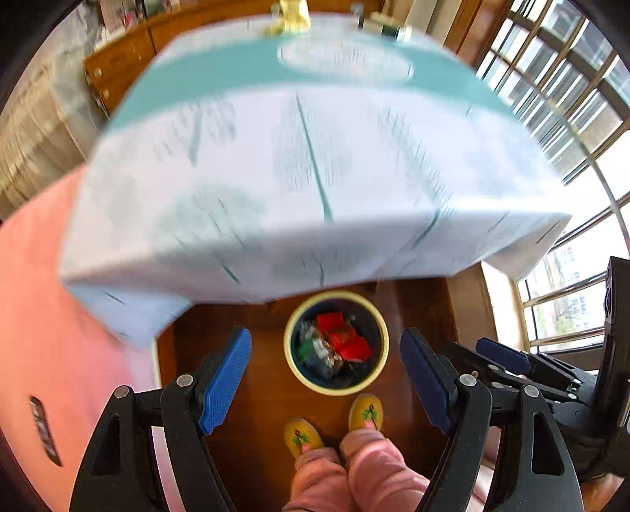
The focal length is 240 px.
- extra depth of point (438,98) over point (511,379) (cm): 12
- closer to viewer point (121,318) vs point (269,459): point (121,318)
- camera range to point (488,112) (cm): 25
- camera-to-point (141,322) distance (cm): 24
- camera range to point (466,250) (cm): 26
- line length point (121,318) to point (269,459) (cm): 73
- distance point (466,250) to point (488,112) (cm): 23
